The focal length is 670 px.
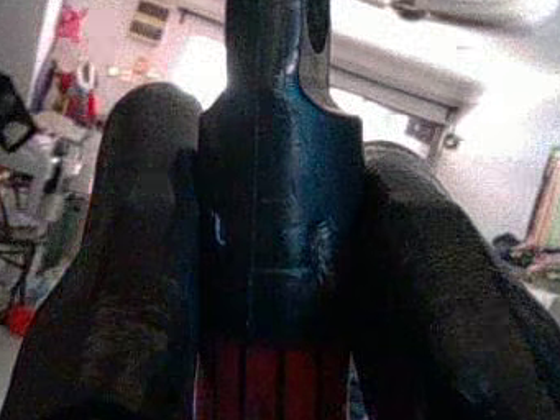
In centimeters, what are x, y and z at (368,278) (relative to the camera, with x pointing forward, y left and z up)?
(8.0, -1.0, -0.8)

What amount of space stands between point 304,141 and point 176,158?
0.61 inches

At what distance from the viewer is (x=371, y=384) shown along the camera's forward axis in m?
0.079

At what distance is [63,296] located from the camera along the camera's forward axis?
0.218 ft

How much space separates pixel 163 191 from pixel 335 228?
0.069ft

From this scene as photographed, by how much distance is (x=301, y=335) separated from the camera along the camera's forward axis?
82mm

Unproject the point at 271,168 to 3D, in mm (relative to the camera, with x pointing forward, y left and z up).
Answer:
(78, 1, 5)

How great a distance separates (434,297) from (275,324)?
0.069 ft

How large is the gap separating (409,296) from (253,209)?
0.066ft

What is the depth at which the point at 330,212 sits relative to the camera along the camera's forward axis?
0.081m

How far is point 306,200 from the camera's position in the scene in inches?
3.11

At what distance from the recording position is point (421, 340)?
6.7 centimetres

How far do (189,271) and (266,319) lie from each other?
1.5cm

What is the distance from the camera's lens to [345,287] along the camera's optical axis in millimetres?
83

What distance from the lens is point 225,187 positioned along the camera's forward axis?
8.1cm

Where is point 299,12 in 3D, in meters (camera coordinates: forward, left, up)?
(0.079, -0.002, 0.024)

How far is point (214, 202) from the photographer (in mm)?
82
